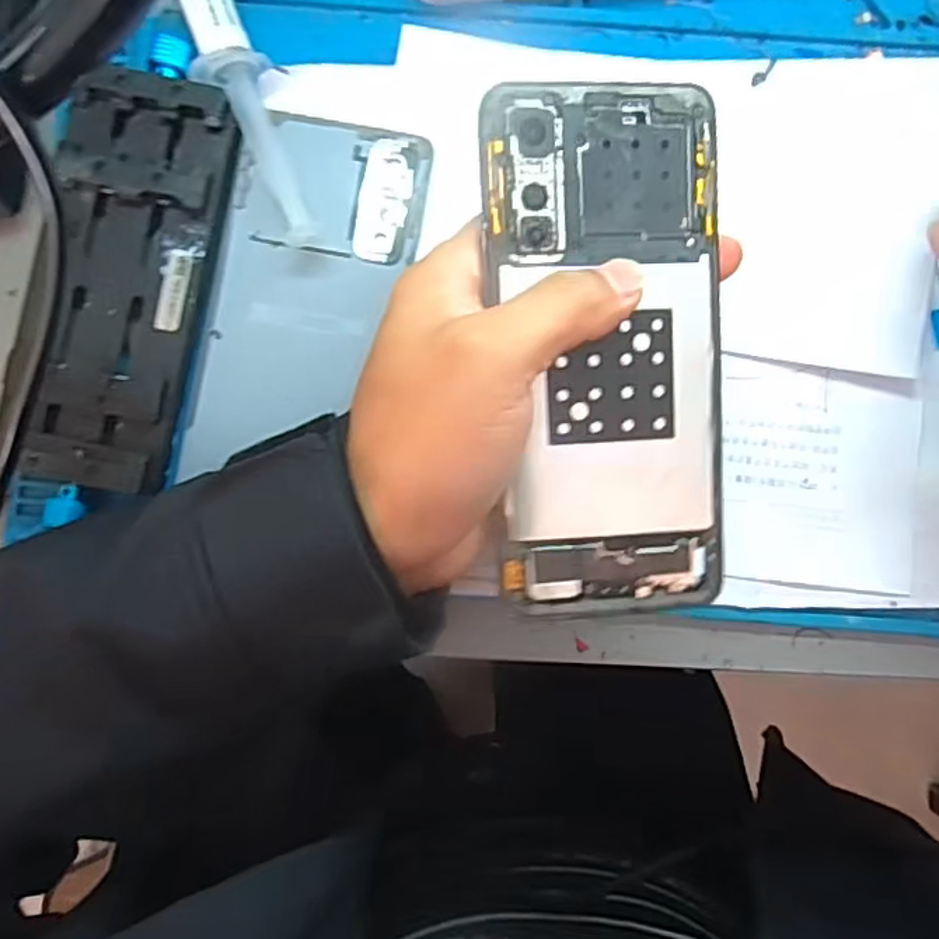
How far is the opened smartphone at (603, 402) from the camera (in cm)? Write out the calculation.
Edge pixels: (596, 83), (606, 611)
Physical span parallel to the image plane ~ 16.3 cm
Span in the image = sqrt((606 - 596)**2 + (611 - 83)**2) = 528 px
Focal length ~ 790 px
Depth = focal length * physical span / span in the image = 790 * 16.3 / 528 = 24.4 cm
